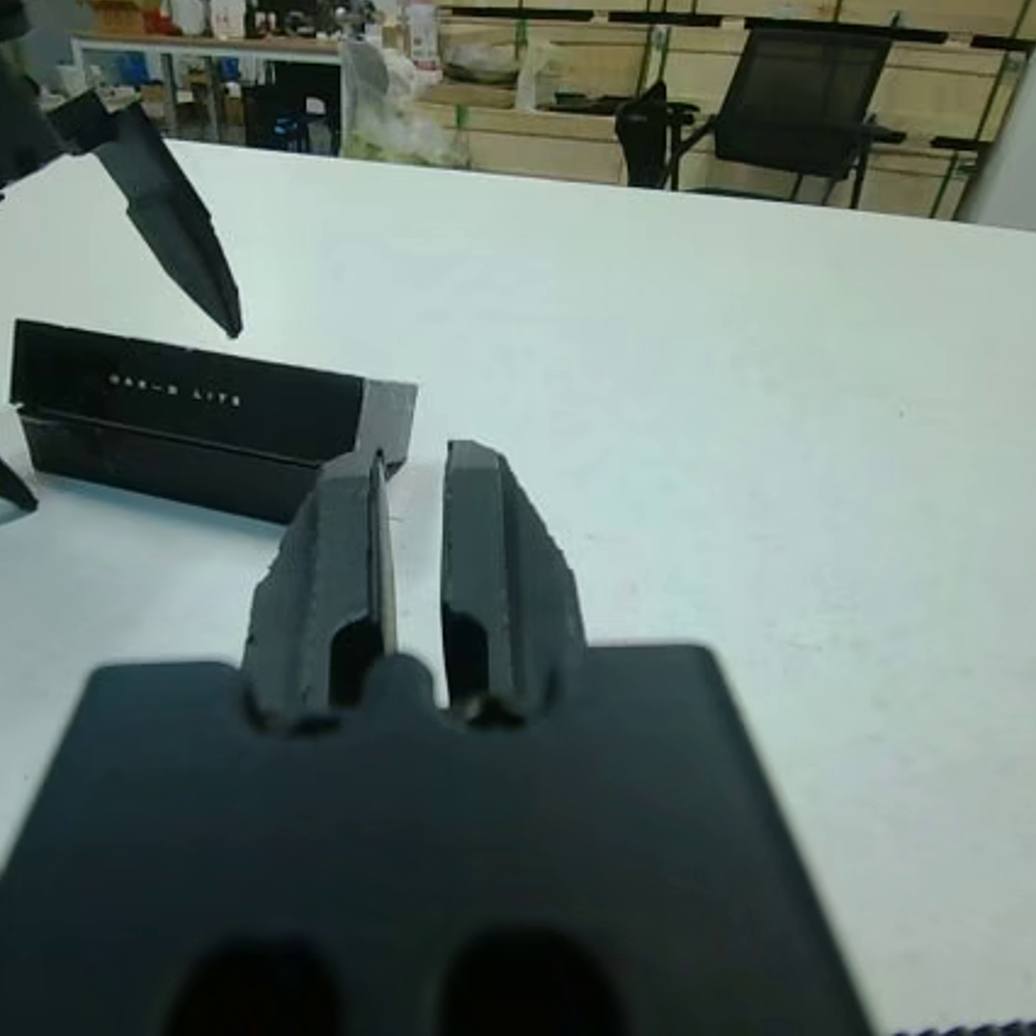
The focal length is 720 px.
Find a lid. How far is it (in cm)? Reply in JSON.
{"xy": [212, 424], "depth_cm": 21.4}
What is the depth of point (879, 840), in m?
0.14
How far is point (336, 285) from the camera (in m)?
0.40
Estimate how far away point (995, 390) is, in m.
0.33
